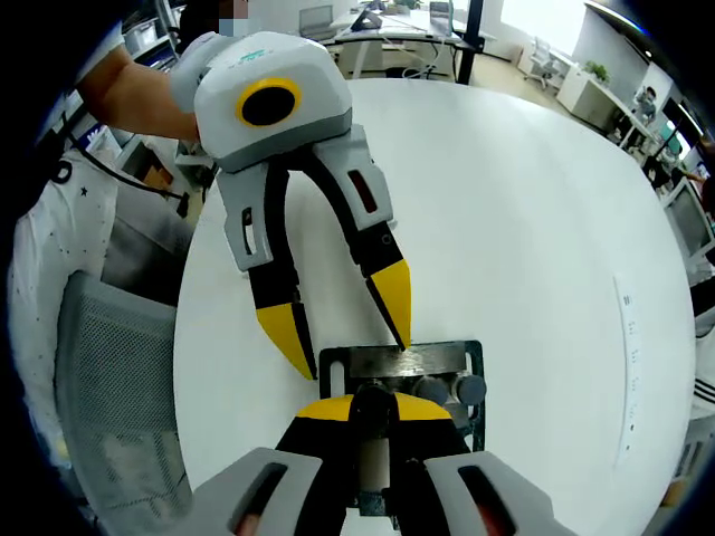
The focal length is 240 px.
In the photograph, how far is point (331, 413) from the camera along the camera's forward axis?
83 mm

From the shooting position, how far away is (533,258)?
21.4cm

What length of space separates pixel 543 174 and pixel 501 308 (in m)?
0.243

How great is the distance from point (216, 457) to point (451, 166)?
437 millimetres

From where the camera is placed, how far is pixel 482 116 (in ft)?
1.019

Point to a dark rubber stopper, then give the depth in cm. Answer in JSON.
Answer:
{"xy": [374, 403], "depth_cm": 11.5}

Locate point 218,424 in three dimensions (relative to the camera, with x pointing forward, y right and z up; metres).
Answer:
(0.171, -0.151, -0.147)

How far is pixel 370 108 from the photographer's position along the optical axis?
31.6 centimetres

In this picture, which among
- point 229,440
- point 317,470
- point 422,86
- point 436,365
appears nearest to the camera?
point 317,470

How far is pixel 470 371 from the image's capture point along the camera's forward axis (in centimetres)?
18.0

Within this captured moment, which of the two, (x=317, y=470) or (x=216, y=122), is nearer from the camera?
(x=317, y=470)

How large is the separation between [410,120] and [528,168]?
7.72 inches

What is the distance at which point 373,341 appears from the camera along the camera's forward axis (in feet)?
0.644

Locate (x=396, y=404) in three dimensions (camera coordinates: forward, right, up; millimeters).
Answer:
(98, 13, -58)

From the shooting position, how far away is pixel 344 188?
0.117m

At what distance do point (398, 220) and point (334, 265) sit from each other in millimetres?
79

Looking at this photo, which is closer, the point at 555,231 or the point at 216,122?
the point at 216,122

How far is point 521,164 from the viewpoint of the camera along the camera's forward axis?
0.265 m
